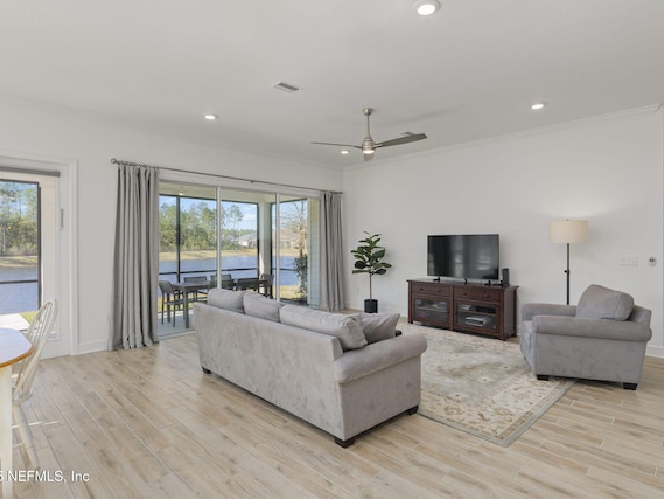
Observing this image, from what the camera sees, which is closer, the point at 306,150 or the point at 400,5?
the point at 400,5

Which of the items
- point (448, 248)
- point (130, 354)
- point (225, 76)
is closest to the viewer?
point (225, 76)

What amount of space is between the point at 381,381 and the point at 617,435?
1.72 m

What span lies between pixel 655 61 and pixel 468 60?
164cm

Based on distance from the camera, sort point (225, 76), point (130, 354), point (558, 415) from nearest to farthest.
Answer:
1. point (558, 415)
2. point (225, 76)
3. point (130, 354)

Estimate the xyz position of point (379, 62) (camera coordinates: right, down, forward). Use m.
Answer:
(0.42, -1.64, 3.36)

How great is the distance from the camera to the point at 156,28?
2811 mm

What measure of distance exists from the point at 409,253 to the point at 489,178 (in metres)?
1.89

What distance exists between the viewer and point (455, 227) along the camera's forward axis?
6369 mm

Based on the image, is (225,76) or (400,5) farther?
(225,76)

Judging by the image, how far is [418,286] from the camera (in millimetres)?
6282

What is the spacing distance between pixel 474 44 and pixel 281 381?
10.1ft

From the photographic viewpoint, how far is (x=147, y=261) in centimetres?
525

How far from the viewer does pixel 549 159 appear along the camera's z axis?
535cm

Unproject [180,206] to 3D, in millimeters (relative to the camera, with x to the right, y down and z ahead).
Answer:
(-2278, -649, 5773)

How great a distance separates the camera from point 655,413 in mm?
3068

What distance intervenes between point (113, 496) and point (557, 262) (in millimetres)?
5506

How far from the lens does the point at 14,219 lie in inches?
175

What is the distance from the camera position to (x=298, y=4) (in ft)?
8.35

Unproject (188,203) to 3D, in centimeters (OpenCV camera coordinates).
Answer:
(-219, -70, 587)

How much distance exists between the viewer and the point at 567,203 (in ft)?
17.1

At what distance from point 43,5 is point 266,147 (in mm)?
3872

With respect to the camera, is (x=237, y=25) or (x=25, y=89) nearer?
(x=237, y=25)
